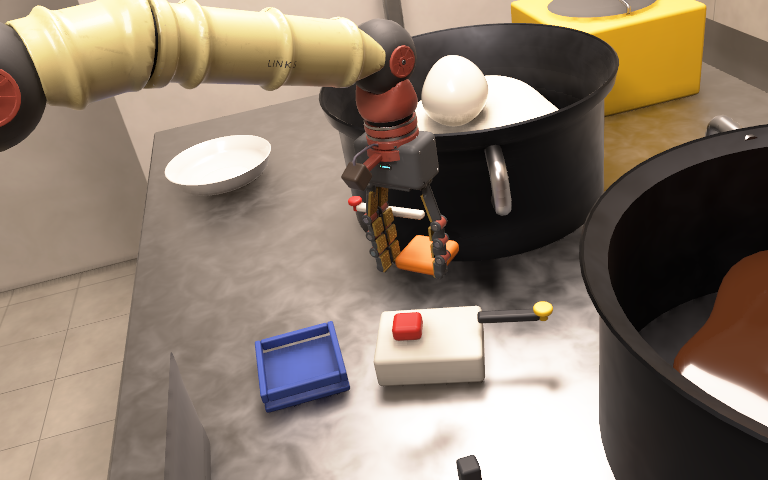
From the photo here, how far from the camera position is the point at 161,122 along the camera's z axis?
248.6cm

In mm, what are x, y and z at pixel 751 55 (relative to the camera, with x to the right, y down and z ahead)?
(1296, -651, 2512)

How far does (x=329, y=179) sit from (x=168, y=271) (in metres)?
0.436

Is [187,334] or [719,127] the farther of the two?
[187,334]

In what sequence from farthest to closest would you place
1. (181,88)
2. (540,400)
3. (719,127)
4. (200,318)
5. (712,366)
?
1. (181,88)
2. (200,318)
3. (540,400)
4. (719,127)
5. (712,366)

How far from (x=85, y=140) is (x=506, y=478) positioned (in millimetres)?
2526

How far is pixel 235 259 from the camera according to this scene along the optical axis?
1.437m

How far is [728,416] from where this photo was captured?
0.523 metres

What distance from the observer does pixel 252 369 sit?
45.17 inches

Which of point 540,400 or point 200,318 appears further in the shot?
point 200,318

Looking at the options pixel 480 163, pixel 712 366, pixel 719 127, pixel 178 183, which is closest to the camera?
pixel 712 366

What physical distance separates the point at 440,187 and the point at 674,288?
0.433m

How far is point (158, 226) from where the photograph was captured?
1.608m

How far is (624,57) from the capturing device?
1.638 meters

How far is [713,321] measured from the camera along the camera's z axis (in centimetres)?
77.0

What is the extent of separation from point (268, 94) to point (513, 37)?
1.175m

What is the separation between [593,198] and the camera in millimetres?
1351

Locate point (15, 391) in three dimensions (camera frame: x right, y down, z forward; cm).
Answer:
(-132.7, 54.5, 256.4)

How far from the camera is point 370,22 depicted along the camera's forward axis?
2.572ft

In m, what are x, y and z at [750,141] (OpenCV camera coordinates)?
(0.447, -0.120, 0.868)

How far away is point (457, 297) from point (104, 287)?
227.1 centimetres

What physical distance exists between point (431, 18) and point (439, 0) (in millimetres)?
66

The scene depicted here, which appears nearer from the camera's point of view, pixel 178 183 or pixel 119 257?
pixel 178 183
